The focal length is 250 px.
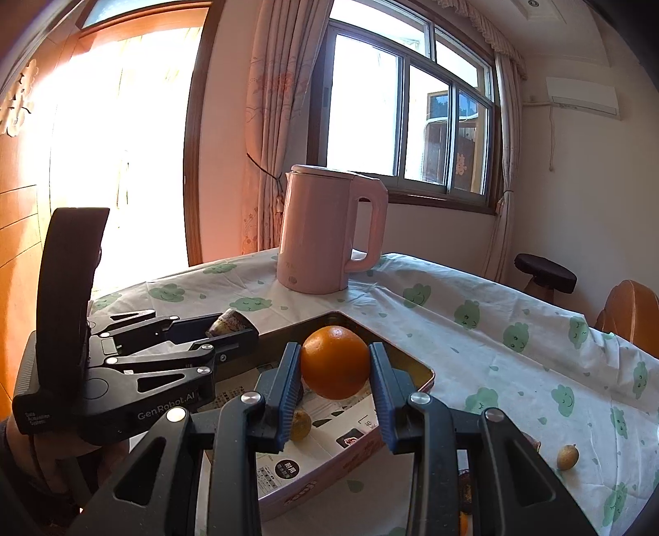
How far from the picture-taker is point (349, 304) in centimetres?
41.7

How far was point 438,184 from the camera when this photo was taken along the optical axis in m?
1.597

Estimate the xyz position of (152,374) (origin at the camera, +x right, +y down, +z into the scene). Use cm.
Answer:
(-9.0, 4.5, 9.6)

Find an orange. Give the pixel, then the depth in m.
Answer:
(335,362), 0.103 m

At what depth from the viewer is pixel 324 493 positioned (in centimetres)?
14.1

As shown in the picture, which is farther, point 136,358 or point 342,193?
point 342,193

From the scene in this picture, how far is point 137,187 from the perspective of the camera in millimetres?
779

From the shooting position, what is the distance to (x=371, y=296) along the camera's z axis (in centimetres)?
44.2

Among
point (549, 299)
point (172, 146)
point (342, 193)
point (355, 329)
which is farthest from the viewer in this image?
point (549, 299)

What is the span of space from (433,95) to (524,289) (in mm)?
1694

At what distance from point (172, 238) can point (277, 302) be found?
0.849 metres

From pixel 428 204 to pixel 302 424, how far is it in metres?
1.598

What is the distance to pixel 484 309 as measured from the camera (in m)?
0.355

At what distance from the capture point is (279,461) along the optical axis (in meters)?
0.164

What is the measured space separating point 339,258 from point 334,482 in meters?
0.350

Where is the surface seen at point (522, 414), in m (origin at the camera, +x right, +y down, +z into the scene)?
(0.213, 0.147, 0.195)

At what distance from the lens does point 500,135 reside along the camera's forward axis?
1.596 metres

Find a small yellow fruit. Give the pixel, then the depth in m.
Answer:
(300, 425), 0.180 m

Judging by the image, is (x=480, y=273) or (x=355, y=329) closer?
(x=355, y=329)
